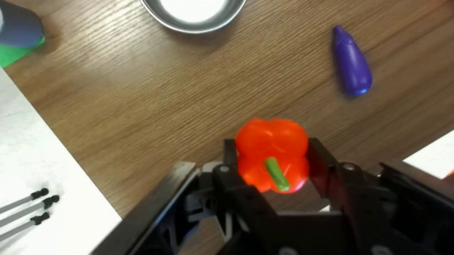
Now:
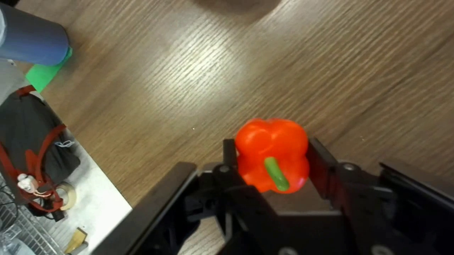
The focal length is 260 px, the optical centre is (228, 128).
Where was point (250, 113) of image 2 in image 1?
[190, 116]
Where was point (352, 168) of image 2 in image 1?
on the gripper
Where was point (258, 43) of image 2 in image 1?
[202, 71]
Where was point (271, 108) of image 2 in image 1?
[204, 115]
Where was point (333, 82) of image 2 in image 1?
[245, 106]
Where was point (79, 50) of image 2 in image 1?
[52, 40]
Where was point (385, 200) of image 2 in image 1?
on the gripper
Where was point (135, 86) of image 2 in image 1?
[102, 81]
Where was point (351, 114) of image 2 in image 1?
hidden
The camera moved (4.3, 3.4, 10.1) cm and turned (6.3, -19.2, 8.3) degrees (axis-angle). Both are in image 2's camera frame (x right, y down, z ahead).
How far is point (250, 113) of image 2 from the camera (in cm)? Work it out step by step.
In image 1: (190, 116)
Lens distortion: small
Without the rotation = (190, 116) rotated by (-6.3, 19.2, -8.3) degrees = (279, 144)
Disparity in y = 144 - 113 = 31 px
Pixels from centre = 144 - 128 = 16 px
Depth = (focal length × move down - pixels from centre × move ahead) / disparity = (260 × 3.4 - 16 × 10.1) / 31 = (884 - 161.6) / 31 = 722.4 / 31 = 23.3 cm
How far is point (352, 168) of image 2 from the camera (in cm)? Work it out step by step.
In image 1: it moves with the camera, so can't triangulate
Estimated depth ≈ 12.6 cm
